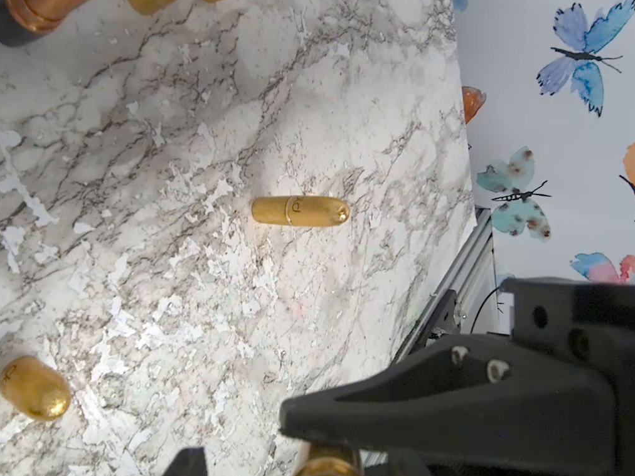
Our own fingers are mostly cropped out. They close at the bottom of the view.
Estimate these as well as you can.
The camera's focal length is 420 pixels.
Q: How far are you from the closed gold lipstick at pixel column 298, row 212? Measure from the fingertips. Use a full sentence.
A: Measured from the fingertips, the closed gold lipstick at pixel column 298, row 212 is 18.3 cm away.
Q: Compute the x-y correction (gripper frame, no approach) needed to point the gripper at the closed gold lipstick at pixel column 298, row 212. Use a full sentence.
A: Aligning the claw with the closed gold lipstick at pixel column 298, row 212 in gripper coordinates takes 0.3 cm to the right and 2.6 cm down.
